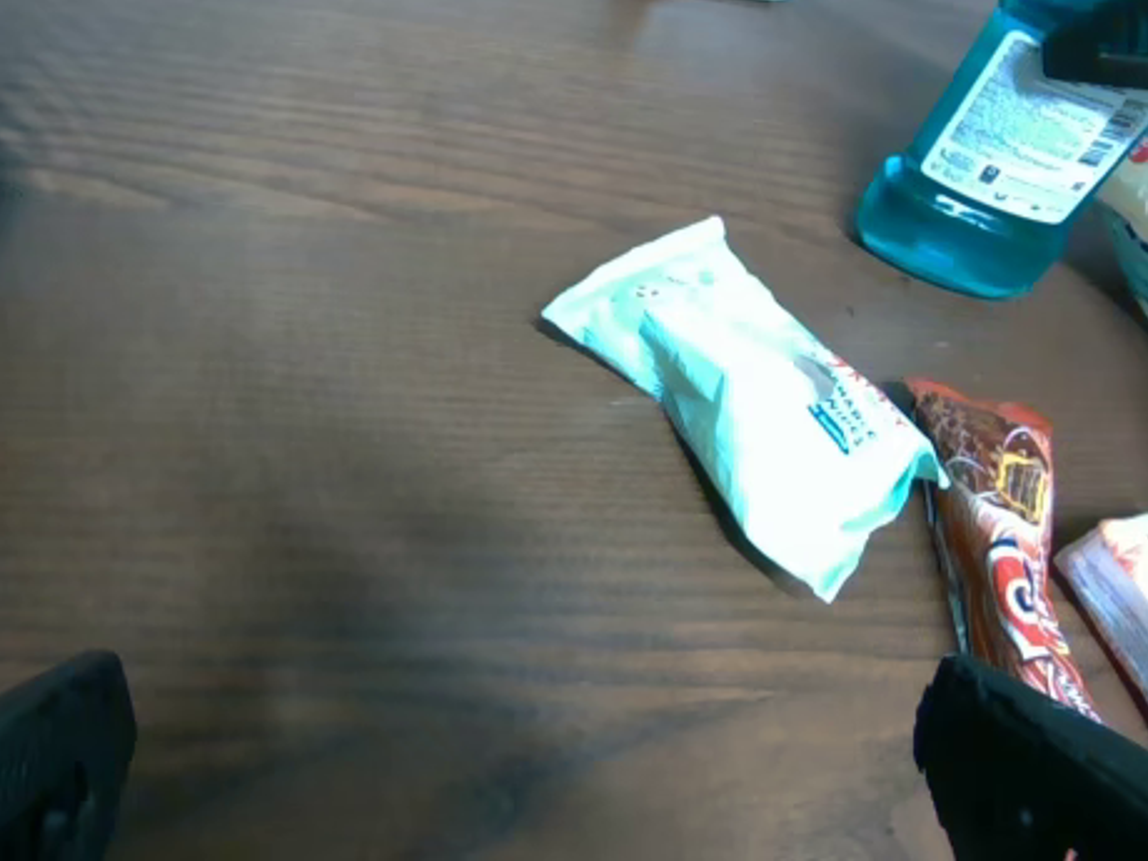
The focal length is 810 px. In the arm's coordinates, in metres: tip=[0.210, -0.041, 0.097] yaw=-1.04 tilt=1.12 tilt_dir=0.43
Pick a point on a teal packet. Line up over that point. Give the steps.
Teal packet: pixel (817, 452)
Where the gripper would land: (417, 853)
Offset right in the image ≈ 0.101 m
Offset up in the image ≈ 0.099 m
Image right, in the arm's axes = (cos(yaw), sin(yaw)) = (cos(-1.04), sin(-1.04)) = (0.506, -0.862)
Image up, in the arm's axes = (-sin(yaw), cos(yaw)) = (0.862, 0.506)
Move = offset right · image right + offset up · image up = 0.101 · (0.506, -0.862) + 0.099 · (0.862, 0.506) = (0.136, -0.037) m
Target = tip + move = (0.210, -0.041) + (0.136, -0.037) = (0.346, -0.078) m
Distance to move = √(0.136² + (-0.037)²) = 0.141 m
Lined up before the move (within 0.02 m)? 0.141 ≥ 0.02, so no
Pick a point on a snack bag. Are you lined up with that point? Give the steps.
Snack bag: pixel (994, 435)
Where the gripper would land: (417, 853)
Offset right in the image ≈ 0.169 m
Offset up in the image ≈ 0.119 m
Image right, in the arm's axes = (cos(yaw), sin(yaw)) = (cos(-1.04), sin(-1.04)) = (0.506, -0.862)
Image up, in the arm's axes = (-sin(yaw), cos(yaw)) = (0.862, 0.506)
Move = offset right · image right + offset up · image up = 0.169 · (0.506, -0.862) + 0.119 · (0.862, 0.506) = (0.188, -0.085) m
Target = tip + move = (0.210, -0.041) + (0.188, -0.085) = (0.398, -0.126) m
Distance to move = √(0.188² + (-0.085)²) = 0.206 m
Lined up (within 0.02 m)? 0.206 ≥ 0.02, so no
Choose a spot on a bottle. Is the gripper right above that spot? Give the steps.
Bottle: pixel (972, 203)
Where the gripper would land: (417, 853)
Offset right in the image ≈ 0.181 m
Offset up in the image ≈ 0.212 m
Image right, in the arm's axes = (cos(yaw), sin(yaw)) = (cos(-1.04), sin(-1.04)) = (0.506, -0.862)
Image up, in the arm's axes = (-sin(yaw), cos(yaw)) = (0.862, 0.506)
Move = offset right · image right + offset up · image up = 0.181 · (0.506, -0.862) + 0.212 · (0.862, 0.506) = (0.274, -0.049) m
Target = tip + move = (0.210, -0.041) + (0.274, -0.049) = (0.484, -0.090) m
Distance to move = √(0.274² + (-0.049)²) = 0.278 m
Lined up (within 0.02 m)? 0.278 ≥ 0.02, so no
